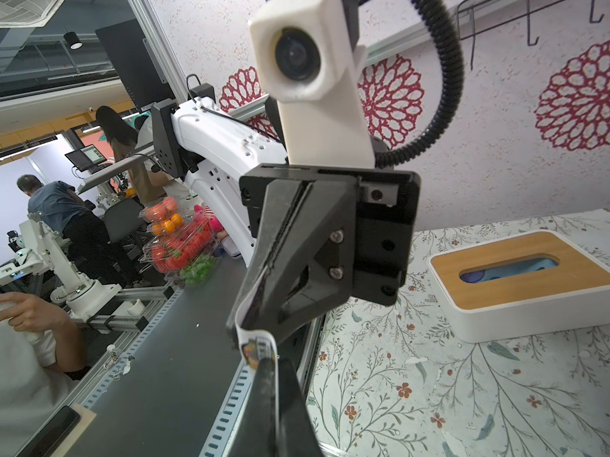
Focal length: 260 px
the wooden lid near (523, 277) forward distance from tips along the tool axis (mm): 227
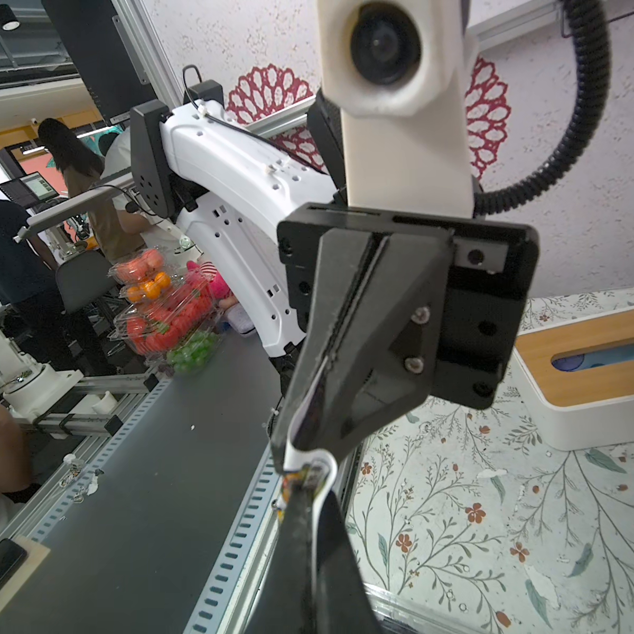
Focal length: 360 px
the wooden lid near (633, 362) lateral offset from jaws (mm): 328 right
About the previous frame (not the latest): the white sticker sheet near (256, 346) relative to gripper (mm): 7 left, 12 up, 1 forward
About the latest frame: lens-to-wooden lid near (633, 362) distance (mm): 364
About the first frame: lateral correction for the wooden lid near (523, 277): right
